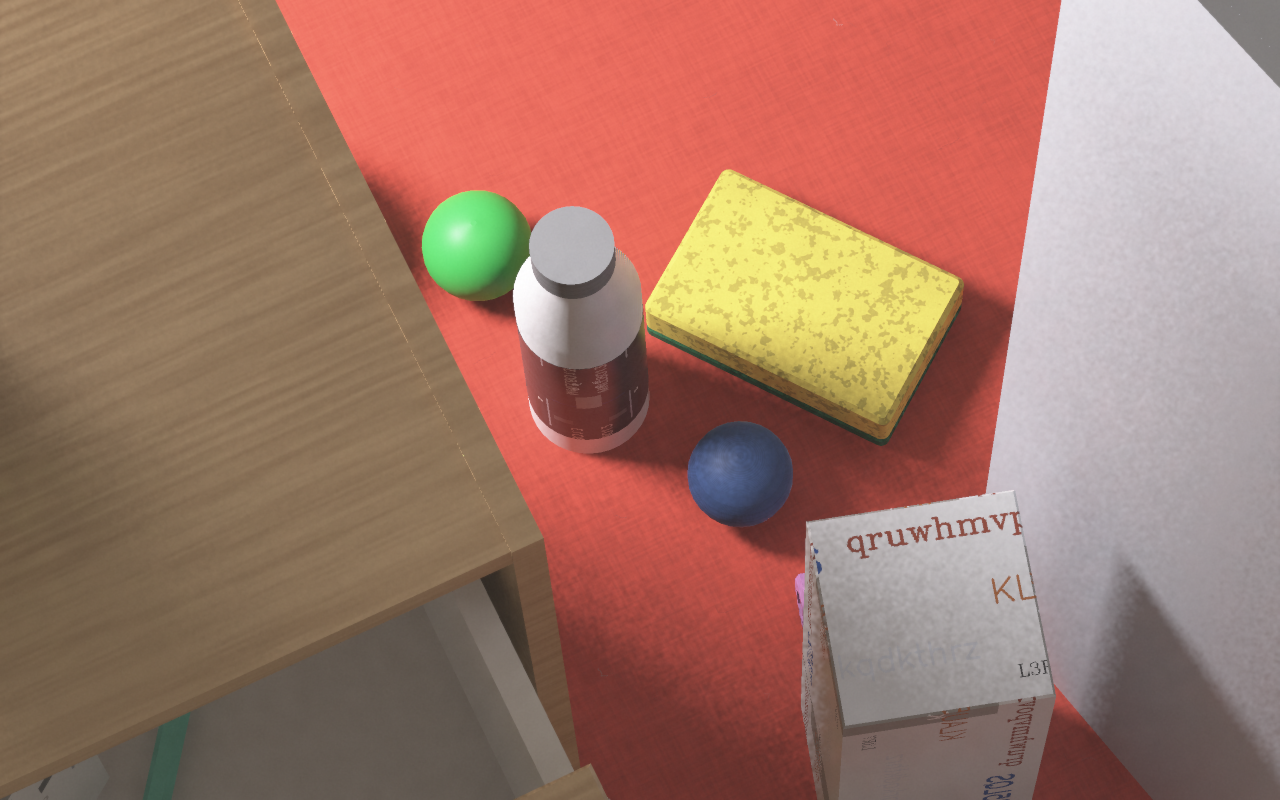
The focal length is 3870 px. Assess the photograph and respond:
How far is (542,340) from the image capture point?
138.7 cm

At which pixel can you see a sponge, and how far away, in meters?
[804,306], 1.474 meters

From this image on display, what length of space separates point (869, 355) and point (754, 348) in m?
0.044

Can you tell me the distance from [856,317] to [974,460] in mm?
71

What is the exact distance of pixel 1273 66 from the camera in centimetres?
93.0

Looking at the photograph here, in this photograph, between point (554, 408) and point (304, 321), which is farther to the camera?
point (554, 408)

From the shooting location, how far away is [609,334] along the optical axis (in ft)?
4.541

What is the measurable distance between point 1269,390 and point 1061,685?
0.391 m

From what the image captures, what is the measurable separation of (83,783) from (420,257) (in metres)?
0.486

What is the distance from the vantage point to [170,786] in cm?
107.3

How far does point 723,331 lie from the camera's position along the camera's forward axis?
1.471 meters

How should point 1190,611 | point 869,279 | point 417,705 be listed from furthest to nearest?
point 869,279 > point 1190,611 > point 417,705

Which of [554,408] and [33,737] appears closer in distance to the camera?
[33,737]

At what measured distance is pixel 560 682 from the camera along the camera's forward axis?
1.034 meters

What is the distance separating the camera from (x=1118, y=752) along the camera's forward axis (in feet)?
4.674

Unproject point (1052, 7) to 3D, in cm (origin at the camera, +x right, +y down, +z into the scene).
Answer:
(16.5, -15.7, 154.5)

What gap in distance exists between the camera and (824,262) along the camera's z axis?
1.480 m

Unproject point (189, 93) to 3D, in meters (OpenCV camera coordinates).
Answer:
(-0.114, -0.077, 0.975)

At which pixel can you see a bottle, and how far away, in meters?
[581, 333], 1.379 meters
